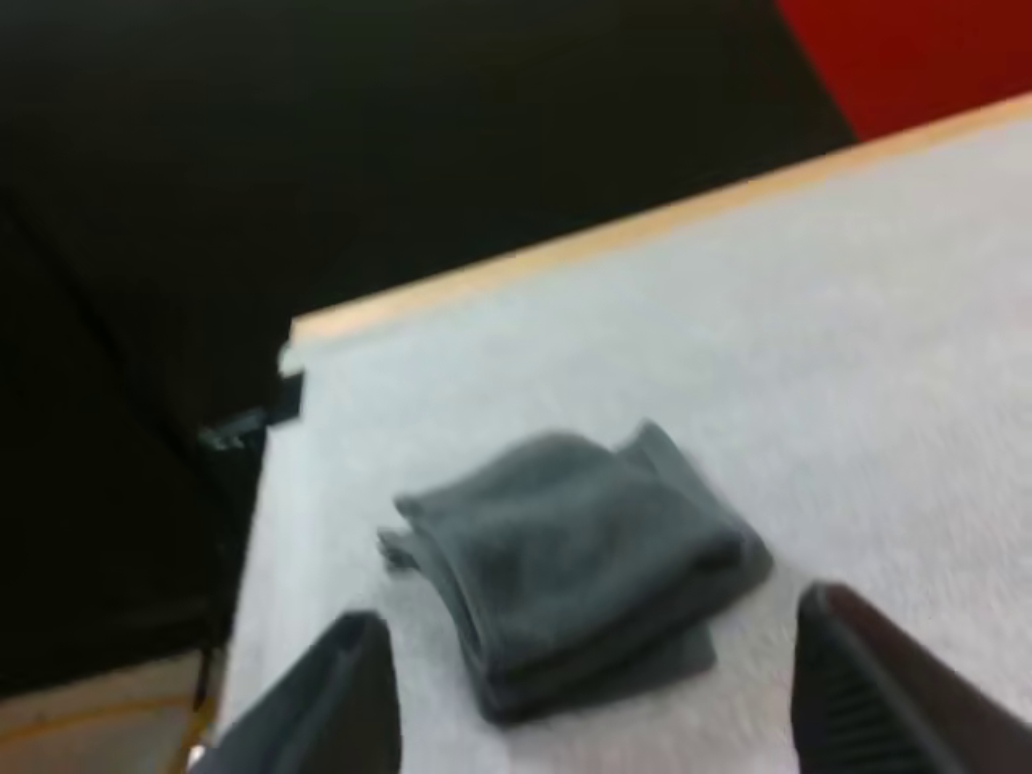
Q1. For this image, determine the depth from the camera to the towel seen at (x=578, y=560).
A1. The range from the camera to the towel seen at (x=578, y=560) is 48.2 cm.

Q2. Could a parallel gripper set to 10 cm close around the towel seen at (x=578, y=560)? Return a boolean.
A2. false

